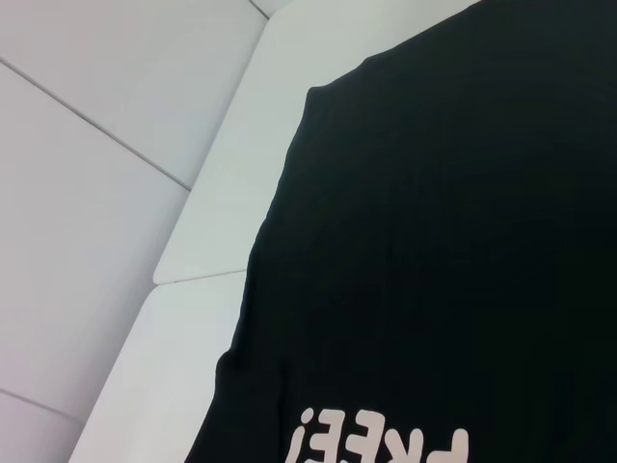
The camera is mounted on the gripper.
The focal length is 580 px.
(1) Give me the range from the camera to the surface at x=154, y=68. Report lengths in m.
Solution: 0.967
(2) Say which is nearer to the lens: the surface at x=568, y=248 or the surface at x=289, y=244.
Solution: surface at x=568, y=248
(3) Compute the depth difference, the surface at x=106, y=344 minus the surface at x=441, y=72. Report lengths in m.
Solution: 0.231
